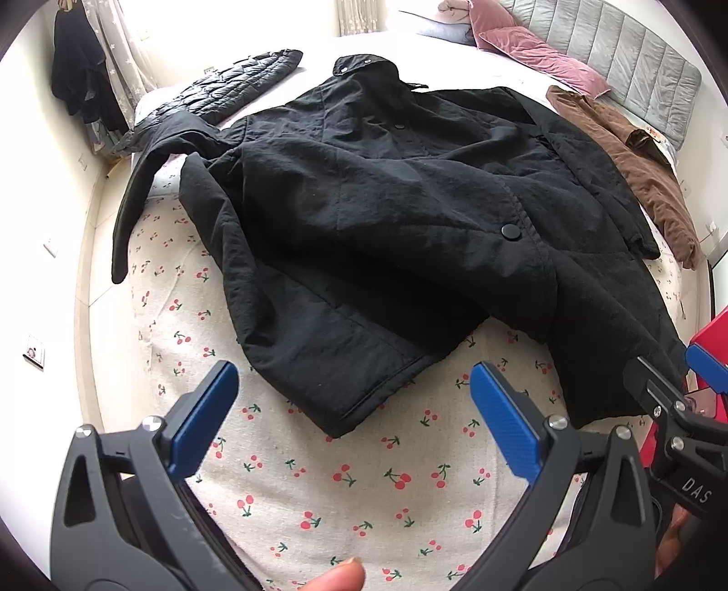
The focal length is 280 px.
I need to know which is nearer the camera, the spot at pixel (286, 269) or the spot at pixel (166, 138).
spot at pixel (286, 269)
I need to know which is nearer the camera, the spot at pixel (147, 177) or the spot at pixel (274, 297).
spot at pixel (274, 297)
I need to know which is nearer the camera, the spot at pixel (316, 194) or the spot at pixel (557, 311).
spot at pixel (557, 311)
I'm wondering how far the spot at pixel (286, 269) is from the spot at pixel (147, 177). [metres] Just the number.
0.266
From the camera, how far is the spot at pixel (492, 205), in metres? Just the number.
0.202
